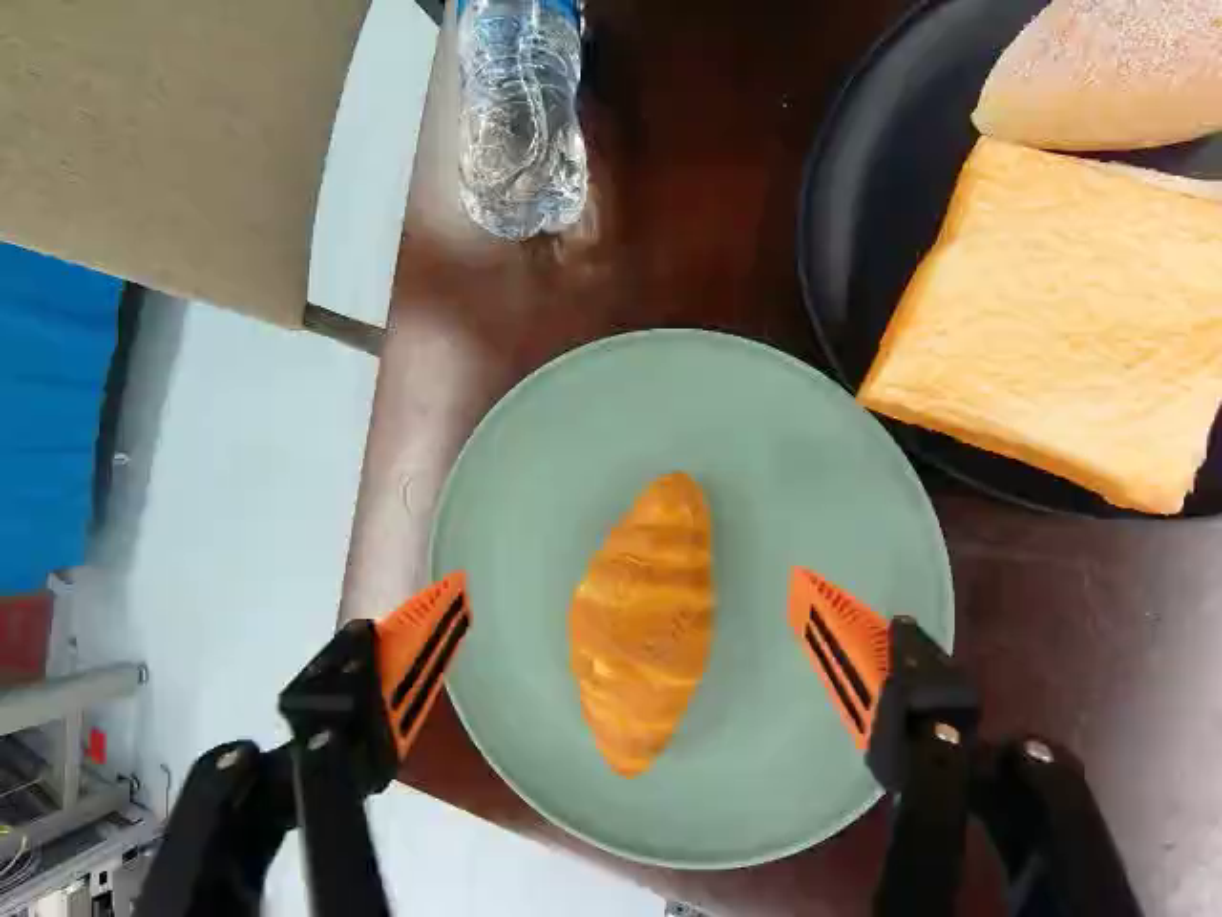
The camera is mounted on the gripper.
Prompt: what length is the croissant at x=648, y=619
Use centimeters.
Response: 13 cm, roughly.

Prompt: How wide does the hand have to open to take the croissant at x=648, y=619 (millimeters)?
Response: My estimate is 66 mm.

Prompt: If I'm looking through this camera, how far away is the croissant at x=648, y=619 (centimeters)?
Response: About 20 cm from the camera.

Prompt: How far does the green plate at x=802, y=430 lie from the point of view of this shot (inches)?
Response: 8 in or so.

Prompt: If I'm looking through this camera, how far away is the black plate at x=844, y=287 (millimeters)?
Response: Somewhere near 212 mm.

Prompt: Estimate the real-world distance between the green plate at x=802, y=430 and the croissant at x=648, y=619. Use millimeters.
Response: The distance is about 111 mm.

